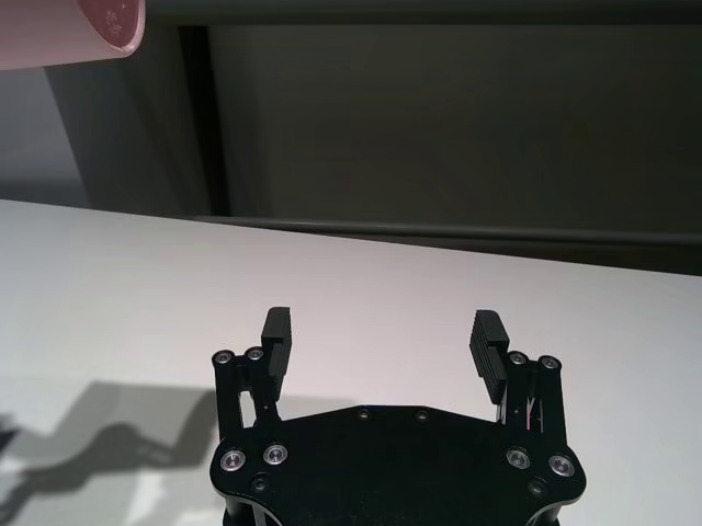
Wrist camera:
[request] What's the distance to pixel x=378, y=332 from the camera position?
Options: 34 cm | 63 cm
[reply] 34 cm
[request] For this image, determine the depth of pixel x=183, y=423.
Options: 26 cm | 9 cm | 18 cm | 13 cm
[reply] 26 cm
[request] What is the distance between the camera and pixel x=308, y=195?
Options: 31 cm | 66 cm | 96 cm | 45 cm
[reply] 96 cm
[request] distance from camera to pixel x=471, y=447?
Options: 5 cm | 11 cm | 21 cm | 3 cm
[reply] 11 cm
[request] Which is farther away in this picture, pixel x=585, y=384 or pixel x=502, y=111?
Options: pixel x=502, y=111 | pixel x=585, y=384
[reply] pixel x=502, y=111
